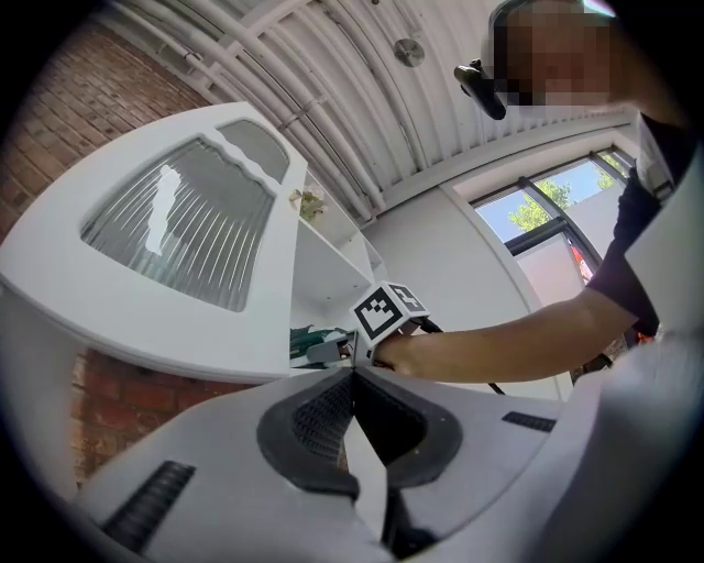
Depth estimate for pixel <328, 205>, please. 698 mm
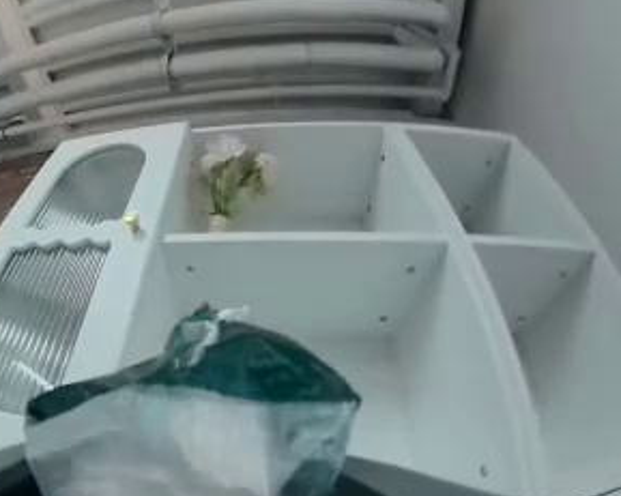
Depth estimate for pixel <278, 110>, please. 1392 mm
